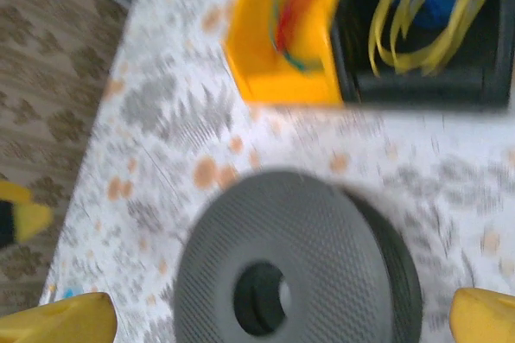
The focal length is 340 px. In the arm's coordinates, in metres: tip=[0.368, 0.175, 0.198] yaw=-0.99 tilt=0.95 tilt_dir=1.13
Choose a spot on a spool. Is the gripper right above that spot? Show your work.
Spool: at (294, 274)
Going straight down, the gripper lands at: (437, 296)
Error right in the image ≈ -0.076 m
Error up in the image ≈ 0.017 m
Image right, in the arm's axes = (cos(yaw), sin(yaw)) = (cos(-0.99), sin(-0.99)) = (0.549, -0.836)
Image up, in the arm's axes = (-sin(yaw), cos(yaw)) = (0.836, 0.549)
Move = error right * image right + error up * image up = -0.076 * (0.549, -0.836) + 0.017 * (0.836, 0.549) = (-0.028, 0.073) m
Target = tip + move = (0.368, 0.175) + (-0.028, 0.073) = (0.340, 0.248) m
Distance to move = sqrt((-0.028)^2 + 0.073^2) = 0.078 m
Lined up (within 0.02 m)? 0.078 >= 0.02, so no
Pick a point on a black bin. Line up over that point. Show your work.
Black bin: at (432, 79)
Going straight down, the gripper lands at: (437, 296)
Error right in the image ≈ 0.029 m
Error up in the image ≈ 0.144 m
Image right, in the arm's axes = (cos(yaw), sin(yaw)) = (cos(-0.99), sin(-0.99)) = (0.549, -0.836)
Image up, in the arm's axes = (-sin(yaw), cos(yaw)) = (0.836, 0.549)
Move = error right * image right + error up * image up = 0.029 * (0.549, -0.836) + 0.144 * (0.836, 0.549) = (0.136, 0.055) m
Target = tip + move = (0.368, 0.175) + (0.136, 0.055) = (0.504, 0.230) m
Distance to move = sqrt(0.136^2 + 0.055^2) = 0.147 m
Lined up to begin with (within 0.02 m)? 0.147 >= 0.02, so no
